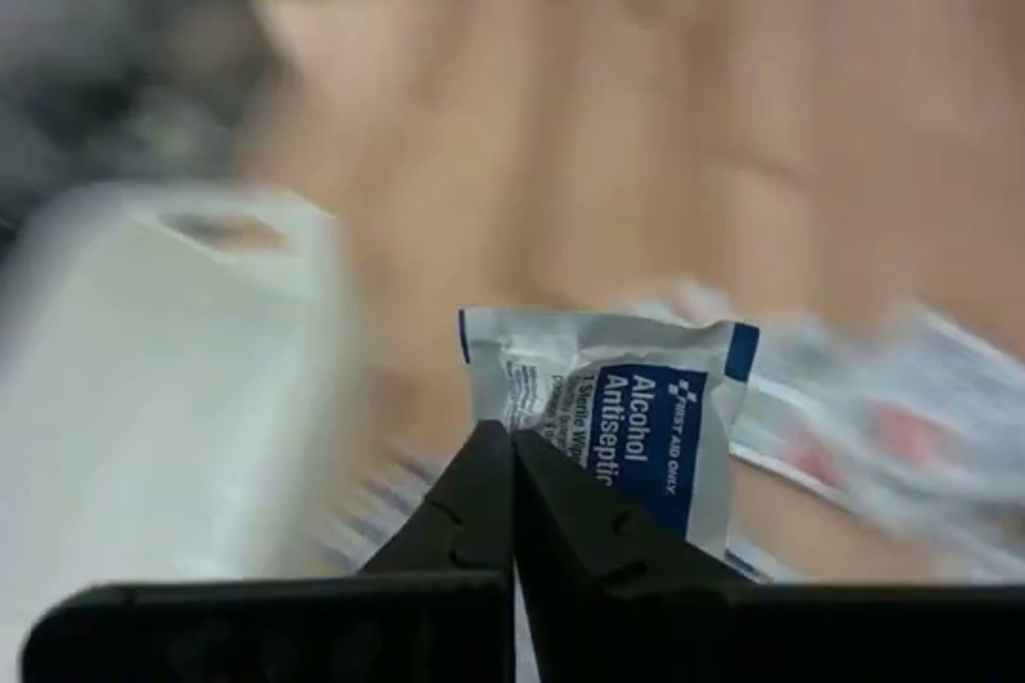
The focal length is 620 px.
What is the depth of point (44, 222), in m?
0.352
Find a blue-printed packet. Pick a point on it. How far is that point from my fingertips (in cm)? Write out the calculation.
Where the fingertips would meet: pixel (517, 454), depth ≈ 11.0 cm
Blue-printed packet: pixel (621, 382), depth ≈ 10.8 cm
Forward = object depth - fingertip depth = 10.8 - 11.0 = -0.2 cm
Right of the fingertips ≈ 1.8 cm
Down from the fingertips ≈ -1.3 cm
Straight-line distance = sqrt(forward^2 + right^2 + down^2) = sqrt((-0.2)^2 + 1.8^2 + (-1.3)^2) = 2.2 cm
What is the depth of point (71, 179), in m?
0.409
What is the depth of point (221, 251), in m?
0.282
